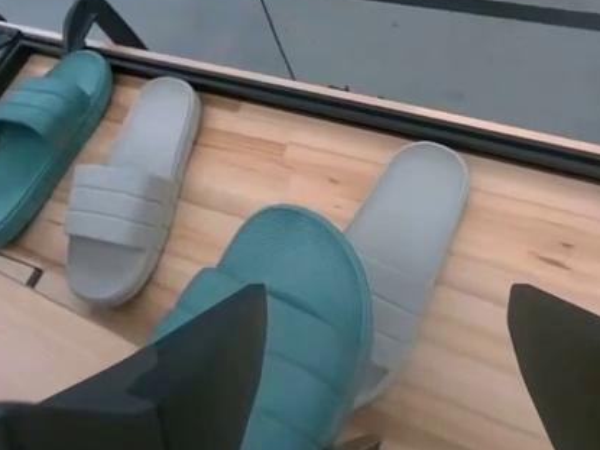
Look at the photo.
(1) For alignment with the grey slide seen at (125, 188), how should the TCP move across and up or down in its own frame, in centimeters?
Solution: Left by 22.8 cm, down by 7.5 cm.
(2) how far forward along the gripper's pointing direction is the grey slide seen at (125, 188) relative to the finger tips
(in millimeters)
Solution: Approximately 332 mm.
